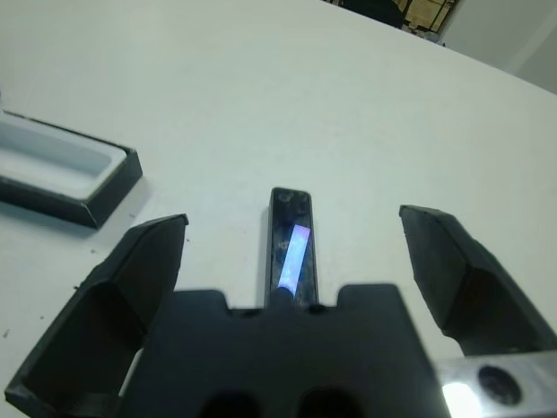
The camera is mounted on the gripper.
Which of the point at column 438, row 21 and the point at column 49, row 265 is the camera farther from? The point at column 438, row 21
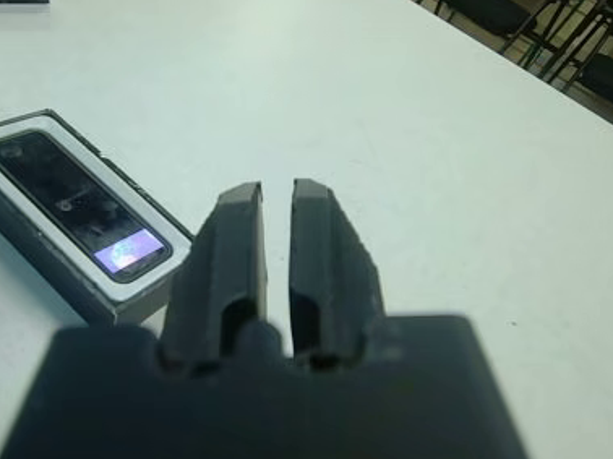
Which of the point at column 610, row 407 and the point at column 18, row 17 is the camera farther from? The point at column 18, row 17
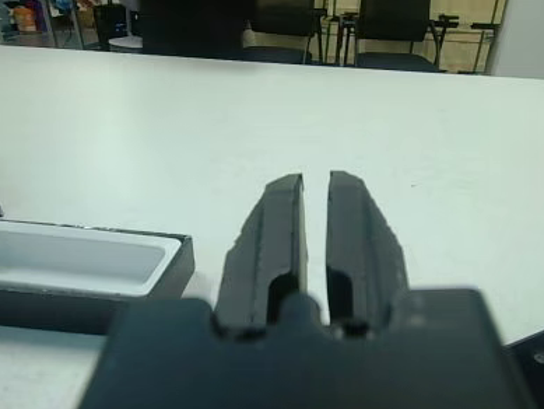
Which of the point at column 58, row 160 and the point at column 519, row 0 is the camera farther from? The point at column 519, row 0
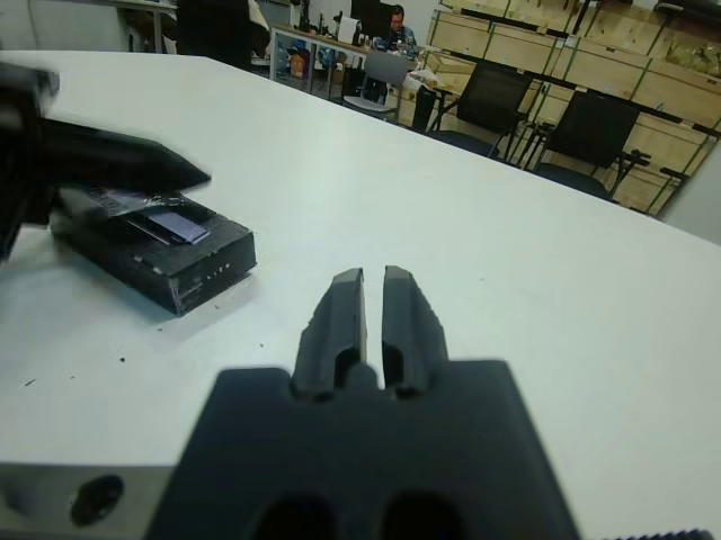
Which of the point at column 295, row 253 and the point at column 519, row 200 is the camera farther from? The point at column 519, row 200
